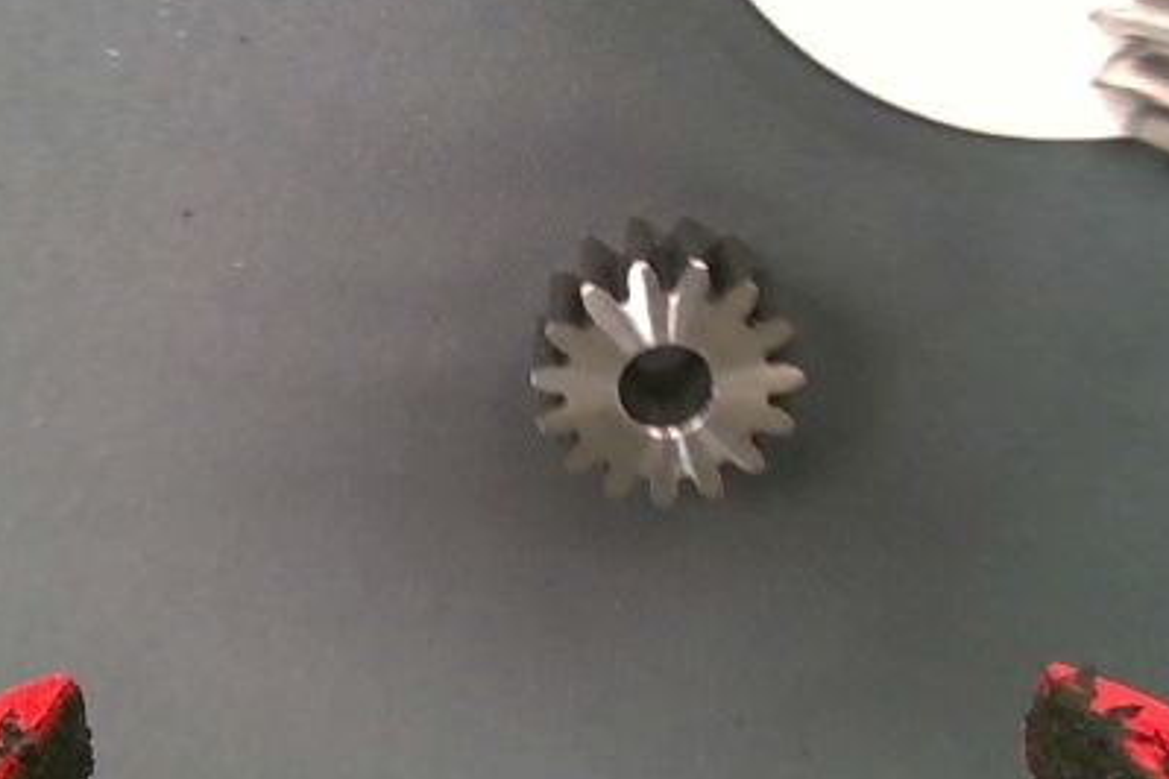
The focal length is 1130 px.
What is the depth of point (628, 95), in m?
0.181
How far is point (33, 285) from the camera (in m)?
0.205
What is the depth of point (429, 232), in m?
0.194
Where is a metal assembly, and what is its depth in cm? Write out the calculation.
Pixel: (657, 376)
Edges: (641, 481), (704, 228)
Apparent span = √((704 - 641)² + (481 - 228)²) = 261 px
True span ≈ 4.4 cm
Depth = focal length · true span / apparent span = 1130 · 4.4 / 261 = 19.0 cm
